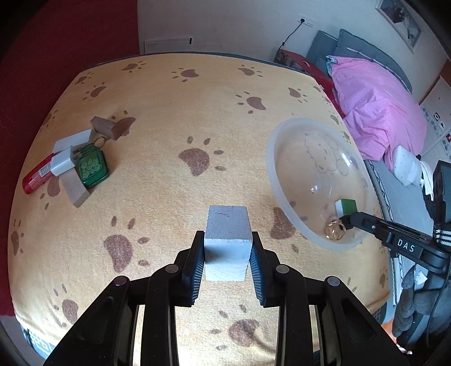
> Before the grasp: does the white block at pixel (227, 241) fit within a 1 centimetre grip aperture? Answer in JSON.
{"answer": false}
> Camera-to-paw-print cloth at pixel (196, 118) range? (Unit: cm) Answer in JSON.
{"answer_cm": 26.2}
